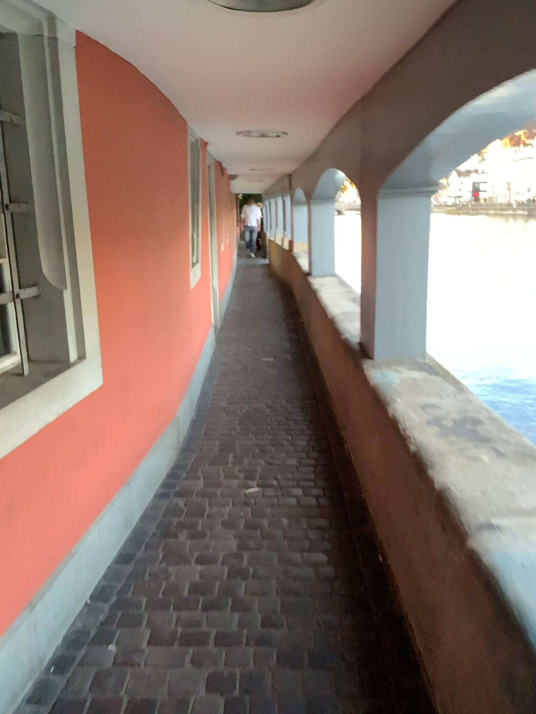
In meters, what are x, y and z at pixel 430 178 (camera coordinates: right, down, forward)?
(0.74, -0.77, 2.68)

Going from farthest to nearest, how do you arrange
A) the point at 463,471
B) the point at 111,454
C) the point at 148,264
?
the point at 148,264
the point at 111,454
the point at 463,471

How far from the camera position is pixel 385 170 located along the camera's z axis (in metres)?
2.67

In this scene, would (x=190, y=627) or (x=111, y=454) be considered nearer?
(x=190, y=627)

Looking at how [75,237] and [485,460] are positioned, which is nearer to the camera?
[485,460]

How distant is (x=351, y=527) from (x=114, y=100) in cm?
204

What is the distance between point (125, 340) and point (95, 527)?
0.77 meters

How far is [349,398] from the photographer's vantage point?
2.95 m

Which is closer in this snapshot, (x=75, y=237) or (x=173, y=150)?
(x=75, y=237)

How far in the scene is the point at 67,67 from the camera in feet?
6.17

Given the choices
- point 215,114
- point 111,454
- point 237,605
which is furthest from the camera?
point 215,114

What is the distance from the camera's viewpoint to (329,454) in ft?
11.0

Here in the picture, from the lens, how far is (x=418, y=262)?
2969 mm

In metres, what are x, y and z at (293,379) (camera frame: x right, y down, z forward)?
(0.21, 0.24, 4.71)

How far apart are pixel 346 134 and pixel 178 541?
227 centimetres

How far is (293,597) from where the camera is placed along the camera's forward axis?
2152 mm

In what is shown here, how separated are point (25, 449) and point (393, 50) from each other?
1854mm

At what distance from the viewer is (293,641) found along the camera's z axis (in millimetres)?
1933

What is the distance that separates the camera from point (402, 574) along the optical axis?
2.04m

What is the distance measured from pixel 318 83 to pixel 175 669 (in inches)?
95.7

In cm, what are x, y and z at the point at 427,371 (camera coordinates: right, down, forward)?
(76, 10, 282)

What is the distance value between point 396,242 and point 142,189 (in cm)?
130

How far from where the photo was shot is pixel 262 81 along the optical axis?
2678 mm
